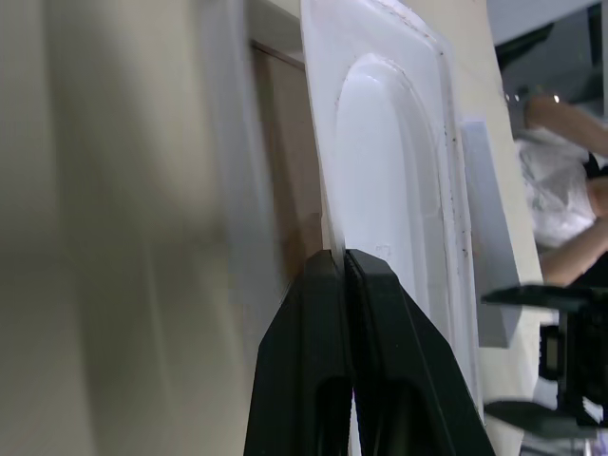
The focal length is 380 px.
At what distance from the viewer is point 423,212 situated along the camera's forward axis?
0.181 metres

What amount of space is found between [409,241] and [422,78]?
0.086 meters

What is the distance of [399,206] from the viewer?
6.69 inches

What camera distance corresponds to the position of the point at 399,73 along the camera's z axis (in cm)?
17.3

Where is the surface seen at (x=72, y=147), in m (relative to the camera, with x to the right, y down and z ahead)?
(-0.062, -0.022, 0.099)

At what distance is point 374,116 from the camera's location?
16.1 cm

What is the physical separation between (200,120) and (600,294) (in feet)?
0.840

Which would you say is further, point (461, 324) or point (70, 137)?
point (461, 324)

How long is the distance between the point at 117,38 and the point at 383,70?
4.16 inches

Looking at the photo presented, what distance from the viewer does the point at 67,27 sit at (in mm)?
103

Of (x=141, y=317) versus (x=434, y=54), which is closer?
(x=141, y=317)

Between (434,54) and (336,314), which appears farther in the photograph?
(434,54)

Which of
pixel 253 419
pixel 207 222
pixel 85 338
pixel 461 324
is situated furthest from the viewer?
pixel 461 324

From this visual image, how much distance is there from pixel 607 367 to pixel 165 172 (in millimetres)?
261

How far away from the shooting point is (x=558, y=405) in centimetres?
23.0

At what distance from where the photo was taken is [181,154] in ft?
0.416

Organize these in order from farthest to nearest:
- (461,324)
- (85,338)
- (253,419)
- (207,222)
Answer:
1. (461,324)
2. (207,222)
3. (85,338)
4. (253,419)

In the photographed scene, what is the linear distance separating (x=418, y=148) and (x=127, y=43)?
0.132 meters

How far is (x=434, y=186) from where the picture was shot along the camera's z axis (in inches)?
7.35

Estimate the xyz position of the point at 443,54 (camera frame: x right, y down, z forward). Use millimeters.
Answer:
(79, -99, 211)

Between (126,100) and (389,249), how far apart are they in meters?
0.111

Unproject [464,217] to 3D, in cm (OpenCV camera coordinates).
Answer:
(8.7, -0.7, 20.3)

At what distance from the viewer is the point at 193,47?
0.137 m
